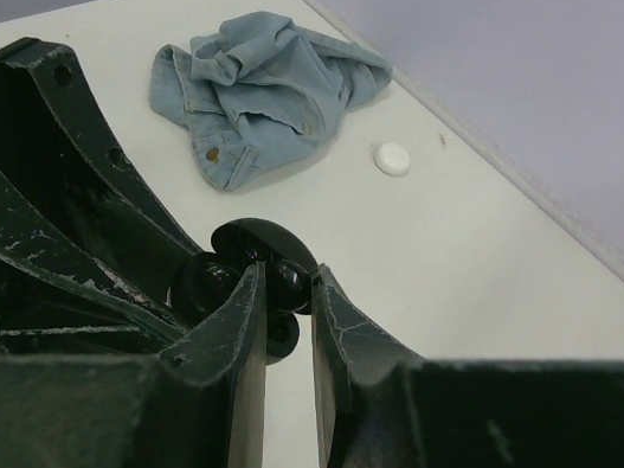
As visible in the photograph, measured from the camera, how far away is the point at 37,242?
133 mm

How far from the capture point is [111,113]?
1.691 feet

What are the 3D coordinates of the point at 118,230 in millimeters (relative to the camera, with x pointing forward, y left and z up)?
(171, 73, 1)

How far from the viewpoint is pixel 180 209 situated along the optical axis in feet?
1.583

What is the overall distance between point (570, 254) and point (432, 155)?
232 mm

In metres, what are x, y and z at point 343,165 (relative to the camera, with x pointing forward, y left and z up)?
(0.595, -0.041, 0.088)

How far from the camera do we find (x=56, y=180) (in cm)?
16.4

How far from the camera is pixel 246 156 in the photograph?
48.1 centimetres

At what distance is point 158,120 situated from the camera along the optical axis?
0.533m

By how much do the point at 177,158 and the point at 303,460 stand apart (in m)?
0.335

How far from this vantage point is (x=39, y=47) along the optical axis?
0.143m

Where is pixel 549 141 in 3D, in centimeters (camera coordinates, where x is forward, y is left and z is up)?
(62.9, -32.2, 12.5)

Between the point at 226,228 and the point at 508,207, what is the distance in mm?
585

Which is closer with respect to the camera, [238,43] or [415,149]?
[238,43]

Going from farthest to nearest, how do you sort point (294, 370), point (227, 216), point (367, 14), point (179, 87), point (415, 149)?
point (367, 14), point (415, 149), point (179, 87), point (227, 216), point (294, 370)

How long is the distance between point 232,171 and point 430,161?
0.991 feet

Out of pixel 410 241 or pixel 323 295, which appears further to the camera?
pixel 410 241

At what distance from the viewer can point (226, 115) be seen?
1.775ft

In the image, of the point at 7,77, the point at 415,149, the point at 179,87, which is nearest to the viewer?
the point at 7,77

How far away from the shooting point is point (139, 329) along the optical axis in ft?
0.508

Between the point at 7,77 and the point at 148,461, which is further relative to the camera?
the point at 7,77

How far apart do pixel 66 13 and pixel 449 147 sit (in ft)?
1.808

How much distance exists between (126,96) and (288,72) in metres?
0.197
